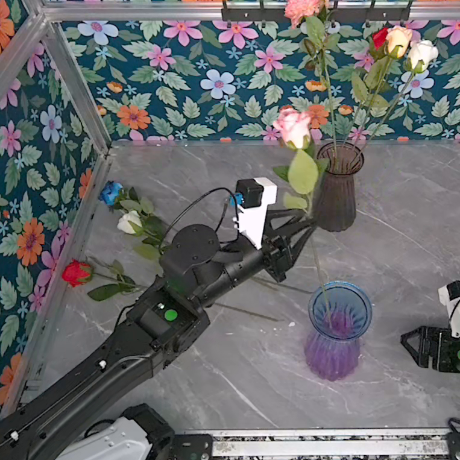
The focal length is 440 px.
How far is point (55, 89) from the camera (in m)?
1.039
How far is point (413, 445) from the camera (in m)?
0.765
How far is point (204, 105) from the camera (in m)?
1.160
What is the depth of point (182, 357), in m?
0.563
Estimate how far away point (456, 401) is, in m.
0.813
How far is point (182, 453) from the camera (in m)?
0.756
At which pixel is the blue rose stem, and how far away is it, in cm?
(112, 194), 105.7 cm
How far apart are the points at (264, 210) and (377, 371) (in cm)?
46.4
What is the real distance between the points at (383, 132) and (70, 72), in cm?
81.2
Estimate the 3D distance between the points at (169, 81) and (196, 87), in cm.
6.6
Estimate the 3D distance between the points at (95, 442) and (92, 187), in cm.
75.4
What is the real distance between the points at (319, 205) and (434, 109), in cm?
44.3
